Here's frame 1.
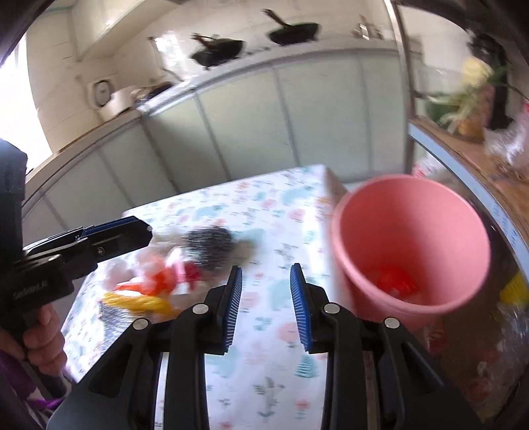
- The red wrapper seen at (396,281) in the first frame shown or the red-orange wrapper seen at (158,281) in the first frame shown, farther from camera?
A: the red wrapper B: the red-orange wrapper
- A
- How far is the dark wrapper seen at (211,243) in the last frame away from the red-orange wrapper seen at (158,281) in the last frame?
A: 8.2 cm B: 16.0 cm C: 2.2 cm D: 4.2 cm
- A
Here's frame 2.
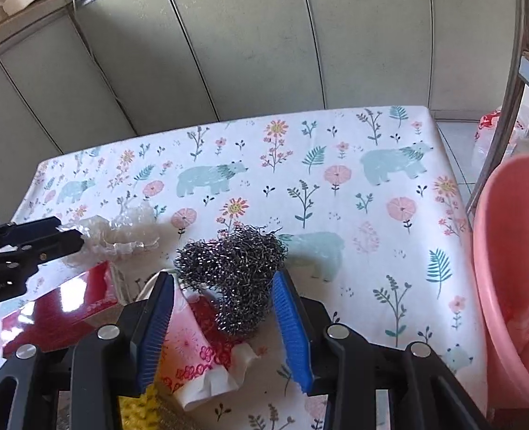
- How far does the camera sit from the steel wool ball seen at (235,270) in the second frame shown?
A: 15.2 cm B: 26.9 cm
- A
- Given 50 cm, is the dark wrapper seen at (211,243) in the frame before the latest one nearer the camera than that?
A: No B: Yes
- B
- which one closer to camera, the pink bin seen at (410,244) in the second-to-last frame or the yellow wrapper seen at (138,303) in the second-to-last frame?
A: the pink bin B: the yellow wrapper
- B
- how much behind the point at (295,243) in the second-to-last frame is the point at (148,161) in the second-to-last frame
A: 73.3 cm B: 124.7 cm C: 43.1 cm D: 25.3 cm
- A
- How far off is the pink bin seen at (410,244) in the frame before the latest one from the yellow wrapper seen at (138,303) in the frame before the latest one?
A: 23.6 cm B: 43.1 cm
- B
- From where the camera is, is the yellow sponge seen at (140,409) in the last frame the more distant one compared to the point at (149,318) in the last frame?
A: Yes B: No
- A
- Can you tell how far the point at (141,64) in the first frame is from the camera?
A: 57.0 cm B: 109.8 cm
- B
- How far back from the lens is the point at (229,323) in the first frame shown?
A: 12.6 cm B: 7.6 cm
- B
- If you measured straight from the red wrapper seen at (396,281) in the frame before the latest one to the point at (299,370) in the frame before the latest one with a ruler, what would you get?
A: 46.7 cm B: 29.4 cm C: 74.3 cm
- B
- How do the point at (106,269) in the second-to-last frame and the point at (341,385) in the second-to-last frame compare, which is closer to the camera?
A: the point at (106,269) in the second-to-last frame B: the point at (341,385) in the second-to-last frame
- B
